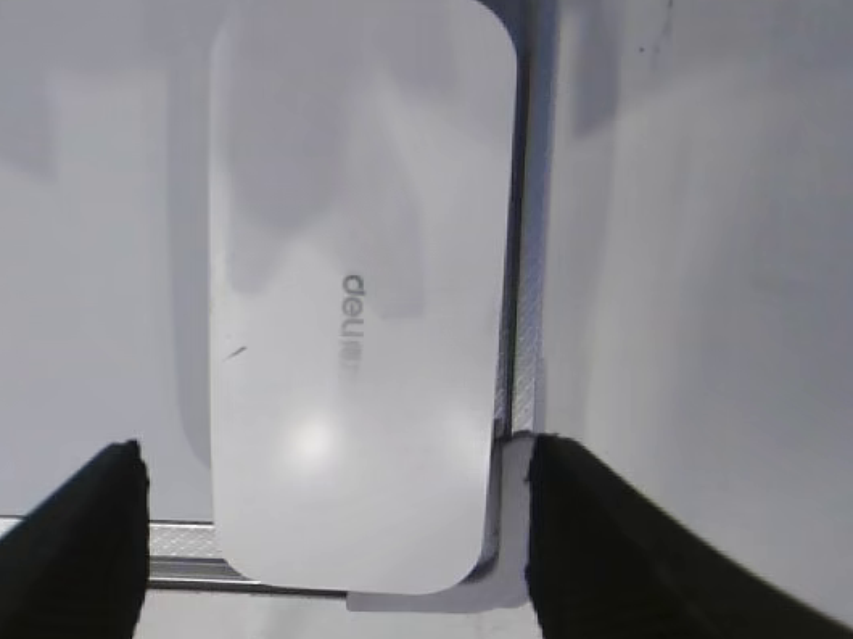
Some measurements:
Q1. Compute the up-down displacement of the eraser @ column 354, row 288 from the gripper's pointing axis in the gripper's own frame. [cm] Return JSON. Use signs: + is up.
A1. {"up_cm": 1.3}

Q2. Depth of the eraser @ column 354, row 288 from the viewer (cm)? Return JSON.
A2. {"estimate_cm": 16.2}

